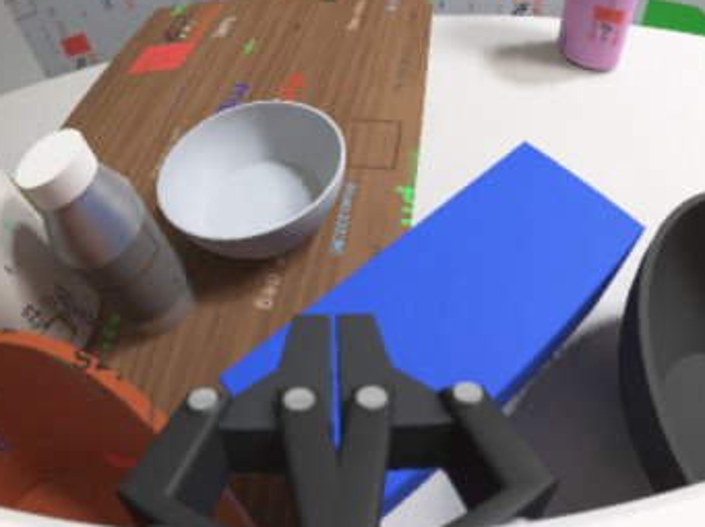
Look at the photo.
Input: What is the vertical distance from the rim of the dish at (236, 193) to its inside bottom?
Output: 35 millimetres
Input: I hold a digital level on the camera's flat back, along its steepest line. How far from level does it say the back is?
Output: 34°
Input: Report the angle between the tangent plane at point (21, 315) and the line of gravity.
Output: 0°
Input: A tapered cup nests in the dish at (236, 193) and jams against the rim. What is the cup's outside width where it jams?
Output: 95 millimetres
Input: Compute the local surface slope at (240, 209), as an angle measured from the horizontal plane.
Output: 0°
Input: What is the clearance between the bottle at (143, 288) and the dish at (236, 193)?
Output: 7 millimetres
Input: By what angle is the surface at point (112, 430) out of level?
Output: 77°
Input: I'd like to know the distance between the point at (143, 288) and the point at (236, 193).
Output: 93 millimetres
